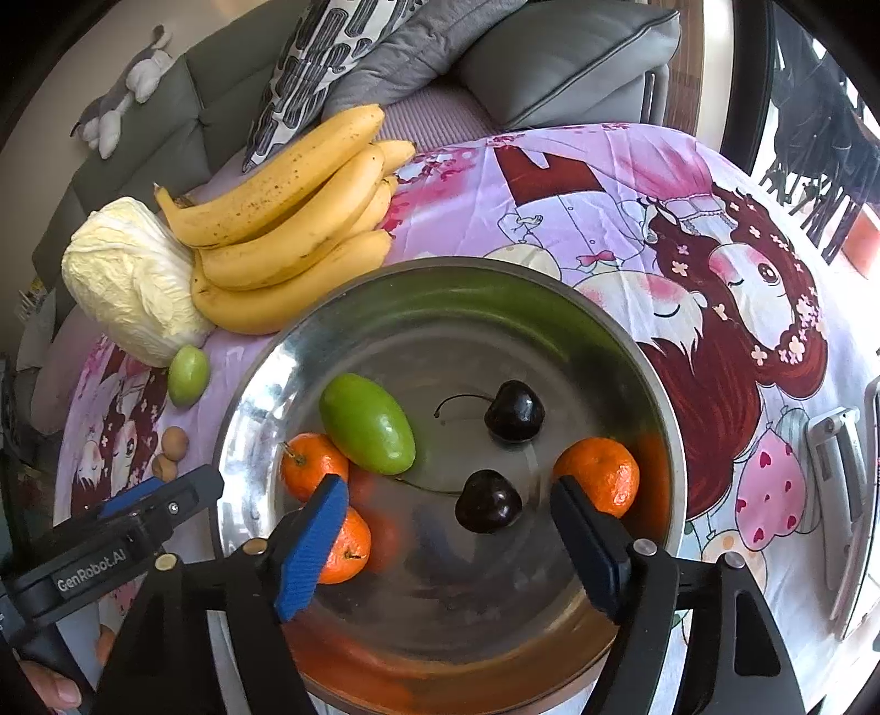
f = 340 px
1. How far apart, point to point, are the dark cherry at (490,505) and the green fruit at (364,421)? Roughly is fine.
66 millimetres.
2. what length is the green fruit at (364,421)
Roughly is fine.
56 millimetres.
